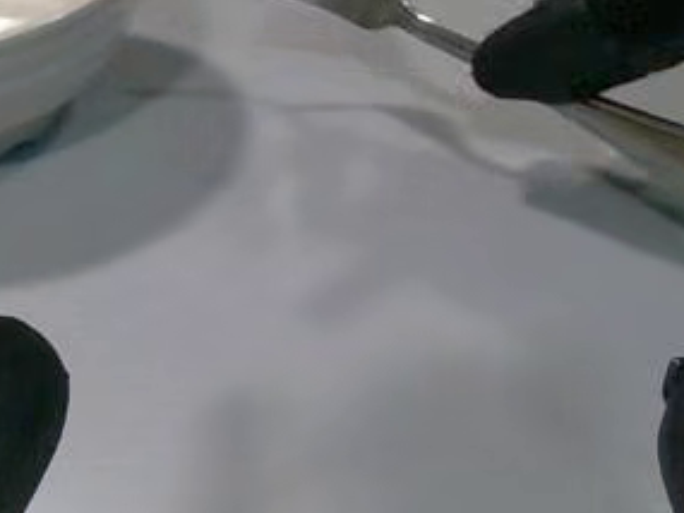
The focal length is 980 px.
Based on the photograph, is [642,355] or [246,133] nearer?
[642,355]

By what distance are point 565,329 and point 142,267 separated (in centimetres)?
12.6

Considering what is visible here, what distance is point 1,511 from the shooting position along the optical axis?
0.080 metres

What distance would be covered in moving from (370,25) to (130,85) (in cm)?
10.2

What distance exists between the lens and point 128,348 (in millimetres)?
272

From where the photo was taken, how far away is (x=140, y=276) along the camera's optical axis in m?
0.294

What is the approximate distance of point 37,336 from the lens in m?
0.094

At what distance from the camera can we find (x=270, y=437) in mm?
248

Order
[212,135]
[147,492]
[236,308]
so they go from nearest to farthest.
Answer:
[147,492]
[236,308]
[212,135]

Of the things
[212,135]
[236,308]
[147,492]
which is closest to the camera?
[147,492]

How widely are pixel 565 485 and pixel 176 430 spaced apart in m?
0.098

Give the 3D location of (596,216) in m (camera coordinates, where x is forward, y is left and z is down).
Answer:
(0.309, -0.078, -0.012)

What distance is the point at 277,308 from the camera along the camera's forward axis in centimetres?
28.3

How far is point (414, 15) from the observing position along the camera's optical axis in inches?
12.74

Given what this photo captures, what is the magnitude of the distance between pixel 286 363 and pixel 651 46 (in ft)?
0.411

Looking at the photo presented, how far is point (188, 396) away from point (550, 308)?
105 mm

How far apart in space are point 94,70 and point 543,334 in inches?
6.56

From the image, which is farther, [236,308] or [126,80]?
[126,80]

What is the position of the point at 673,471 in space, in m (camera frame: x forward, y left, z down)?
(0.101, -0.033, 0.022)

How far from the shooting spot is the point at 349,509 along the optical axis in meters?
0.232

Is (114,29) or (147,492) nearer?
(147,492)

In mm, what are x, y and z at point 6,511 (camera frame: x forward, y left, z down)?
(82, 29, 22)

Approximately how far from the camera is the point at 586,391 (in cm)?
25.8
